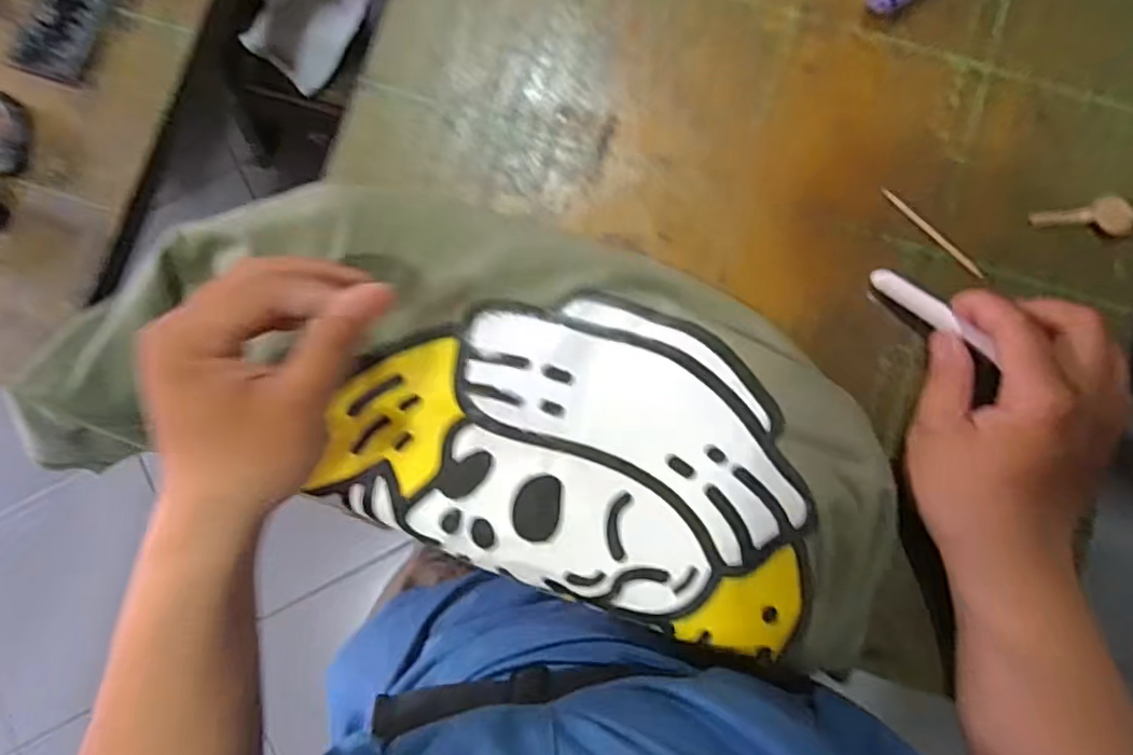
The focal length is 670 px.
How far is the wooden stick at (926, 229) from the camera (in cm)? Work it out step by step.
Edges: (880, 190), (984, 280)
Physical size ≈ 6.8 cm
Size in pixels = √((984 - 880)² + (280 - 190)²) = 138 px
Depth = focal length × physical size / size in pixels = 670 × 6.8 / 138 = 33.0 cm
